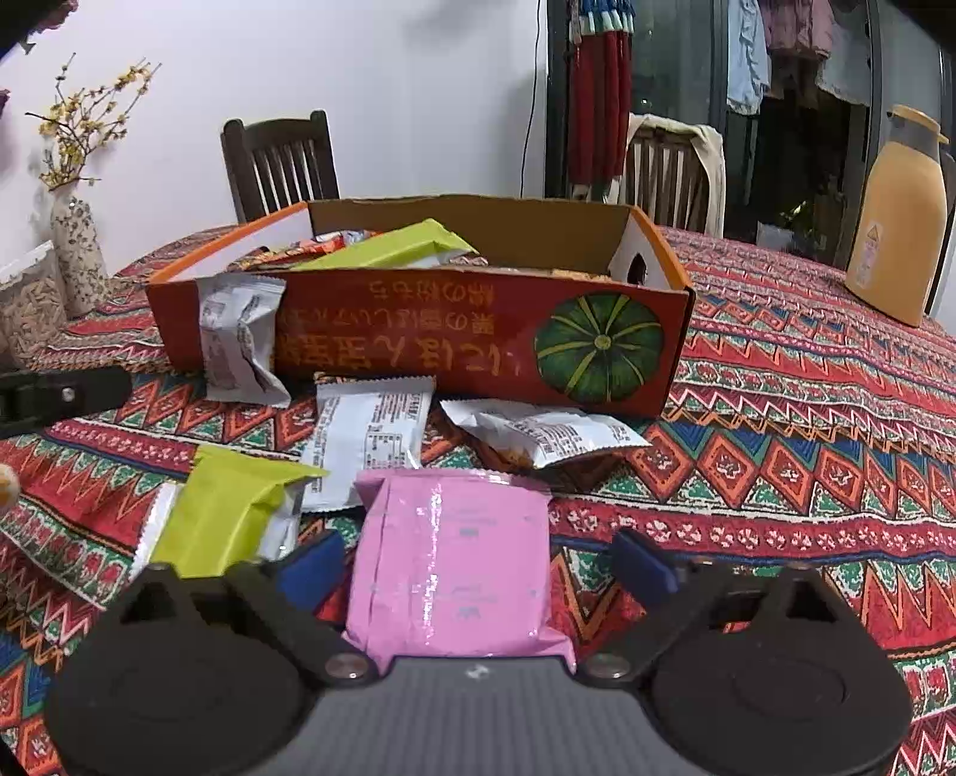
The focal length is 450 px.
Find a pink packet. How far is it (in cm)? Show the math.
Pixel: (454, 556)
Endpoints: (352, 571), (549, 565)
Span in pixels = sqrt((549 - 352)**2 + (571 - 565)**2) = 197 px
Physical span ~ 5.5 cm
Distance from the camera = focal length * physical span / span in pixels = 450 * 5.5 / 197 = 12.6 cm
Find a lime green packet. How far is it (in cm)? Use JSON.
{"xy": [227, 514], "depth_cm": 11.9}
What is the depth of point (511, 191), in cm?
170.7
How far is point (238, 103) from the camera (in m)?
0.678
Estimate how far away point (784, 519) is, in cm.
16.0
